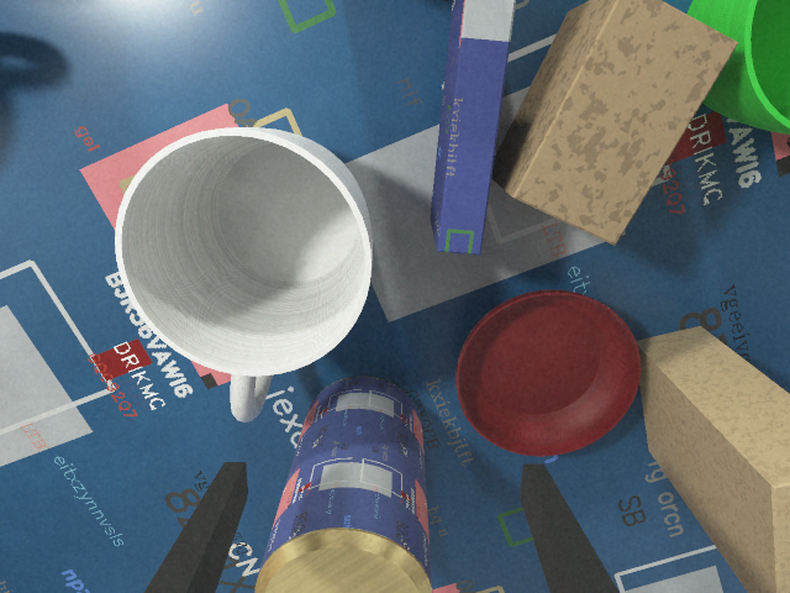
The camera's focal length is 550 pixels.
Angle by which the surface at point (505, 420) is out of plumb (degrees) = 53
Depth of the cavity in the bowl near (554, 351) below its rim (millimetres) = 18
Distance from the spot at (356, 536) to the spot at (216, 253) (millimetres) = 146
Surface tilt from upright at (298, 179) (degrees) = 90
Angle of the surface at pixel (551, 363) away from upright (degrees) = 90
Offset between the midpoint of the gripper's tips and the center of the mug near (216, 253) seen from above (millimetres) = 82
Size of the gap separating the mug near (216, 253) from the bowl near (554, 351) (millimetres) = 64
